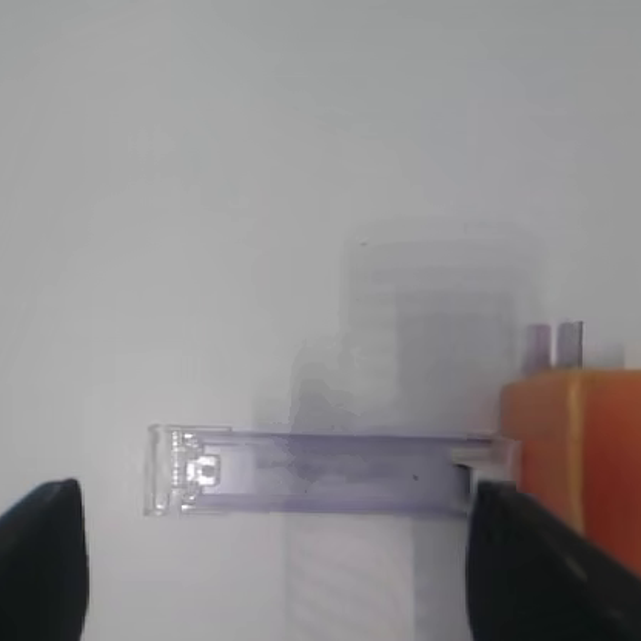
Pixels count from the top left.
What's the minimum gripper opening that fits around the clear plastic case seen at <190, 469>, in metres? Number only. 0.034
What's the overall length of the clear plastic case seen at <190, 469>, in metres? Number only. 0.153
